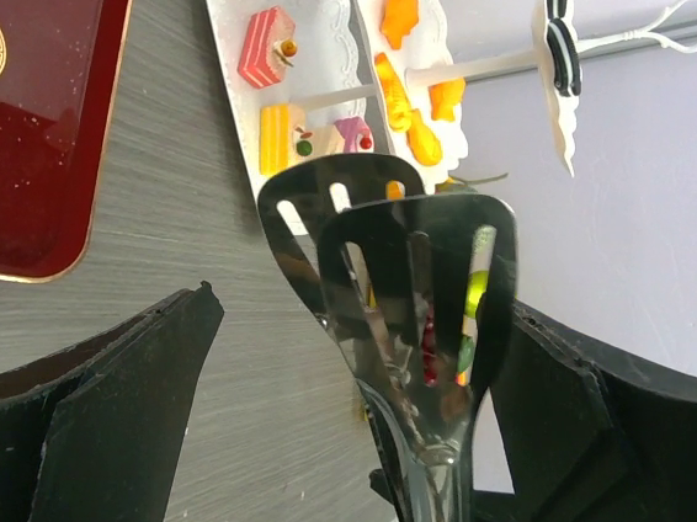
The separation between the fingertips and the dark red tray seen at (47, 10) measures 0.28 m.
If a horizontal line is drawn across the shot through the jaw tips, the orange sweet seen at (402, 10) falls above it.
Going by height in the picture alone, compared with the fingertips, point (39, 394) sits lower.
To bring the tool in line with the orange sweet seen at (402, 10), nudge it right.
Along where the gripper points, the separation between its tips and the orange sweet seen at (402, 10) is 0.32 m.
